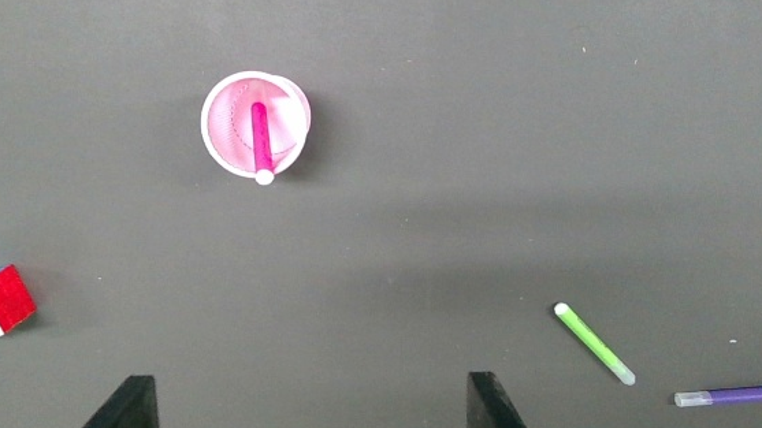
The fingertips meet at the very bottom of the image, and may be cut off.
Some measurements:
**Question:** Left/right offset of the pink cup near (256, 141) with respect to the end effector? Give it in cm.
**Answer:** 7.0 to the left

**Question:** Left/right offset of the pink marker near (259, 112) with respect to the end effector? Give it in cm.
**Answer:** 7.2 to the left

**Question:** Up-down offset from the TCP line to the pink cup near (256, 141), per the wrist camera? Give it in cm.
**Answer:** 9.4 up

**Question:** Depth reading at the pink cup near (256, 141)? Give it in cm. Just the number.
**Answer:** 46.7

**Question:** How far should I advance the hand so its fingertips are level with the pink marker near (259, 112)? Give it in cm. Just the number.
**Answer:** 34.1

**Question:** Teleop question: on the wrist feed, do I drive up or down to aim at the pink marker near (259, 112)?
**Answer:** up

